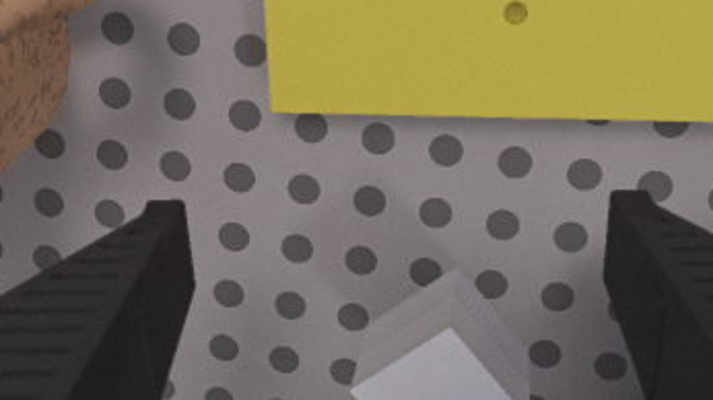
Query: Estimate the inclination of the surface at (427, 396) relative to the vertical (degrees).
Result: 90
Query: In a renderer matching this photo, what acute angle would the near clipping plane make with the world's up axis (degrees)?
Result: 65
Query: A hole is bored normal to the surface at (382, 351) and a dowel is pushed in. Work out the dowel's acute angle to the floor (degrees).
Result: 0
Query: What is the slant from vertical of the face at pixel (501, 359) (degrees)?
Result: 0
